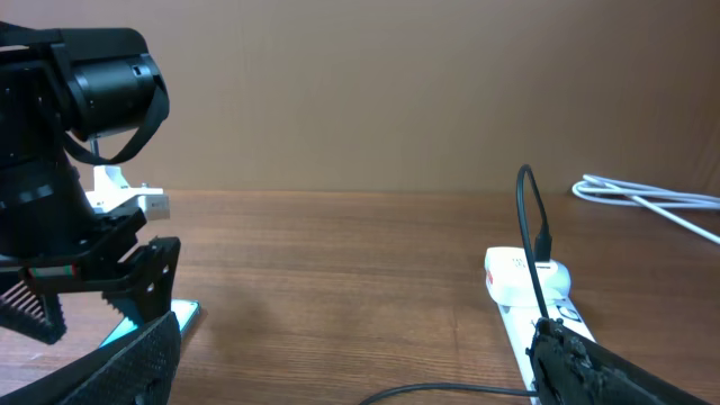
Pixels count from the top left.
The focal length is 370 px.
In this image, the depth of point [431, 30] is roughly 52.8 cm.
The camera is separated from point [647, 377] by 6.4 cm.
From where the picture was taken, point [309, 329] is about 35.3 cm away.
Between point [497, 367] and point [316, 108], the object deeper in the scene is point [316, 108].
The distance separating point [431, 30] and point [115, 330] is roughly 53.6 cm.
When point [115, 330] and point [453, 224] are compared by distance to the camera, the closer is point [115, 330].
